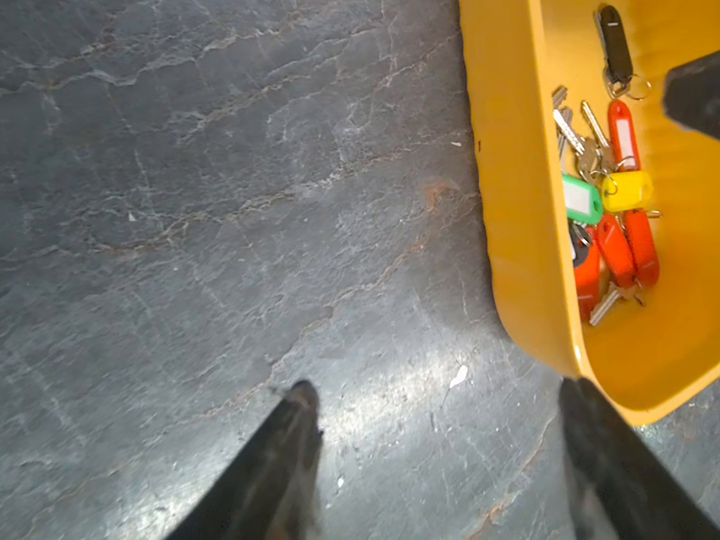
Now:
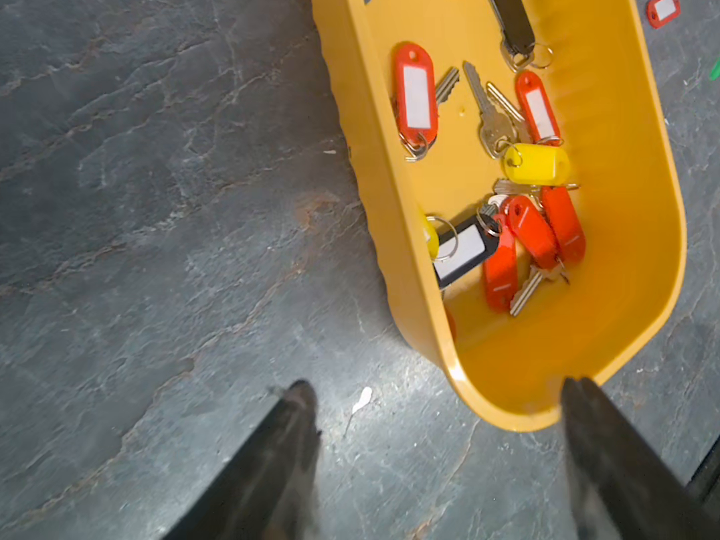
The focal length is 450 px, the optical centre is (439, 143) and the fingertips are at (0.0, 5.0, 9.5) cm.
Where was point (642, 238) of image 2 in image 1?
out of view
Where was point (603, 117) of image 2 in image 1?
[692, 153]
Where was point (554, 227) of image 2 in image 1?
[633, 249]
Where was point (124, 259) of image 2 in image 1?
[292, 207]
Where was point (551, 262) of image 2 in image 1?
[628, 282]
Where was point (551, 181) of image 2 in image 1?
[636, 204]
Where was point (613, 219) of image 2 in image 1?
[690, 251]
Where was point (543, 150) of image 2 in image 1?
[630, 175]
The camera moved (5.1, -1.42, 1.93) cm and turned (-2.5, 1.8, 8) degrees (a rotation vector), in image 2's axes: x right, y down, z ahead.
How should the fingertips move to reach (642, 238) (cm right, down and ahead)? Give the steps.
Same point in image 1: out of view, so can't triangulate
Depth ≈ 24.9 cm
Right of the camera ≈ 11.2 cm
Down from the camera ≈ 4.9 cm
Offset = (right, down, depth) - fingertips = (11.2, 4.9, 24.9) - (0.0, 5.0, 9.5) = (11.2, -0.1, 15.4) cm
Would closing now pinch that exact spot? no
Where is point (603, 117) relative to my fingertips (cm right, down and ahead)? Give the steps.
Same point in image 1: (692, 153)
Lens distortion: small
With the camera's turn undone = (692, 153) rotated by (2.5, -1.8, -8) degrees = (672, 100)
Disparity in x = 672 - 603 = 69 px
Pixels from centre = 672 - 439 = 233 px
Depth = (focal length * move right - pixels from centre * move ahead) / disparity = (450 * 5.1 - 233 * 1.93) / 69 = (2295 - 449.69) / 69 = 1845.31 / 69 = 26.7 cm
Right of the camera = (x - centre x) * depth / focal length = (603 - 439) * 26.7 / 450 = 9.7 cm
Down from the camera = (y - centre y) * depth / focal length = (117 - 143) * 26.7 / 450 = -1.5 cm
Offset = (right, down, depth) - fingertips = (9.7, -1.5, 26.7) - (0.0, 5.0, 9.5) = (9.7, -6.5, 17.2) cm
Would closing now pinch that exact spot? no
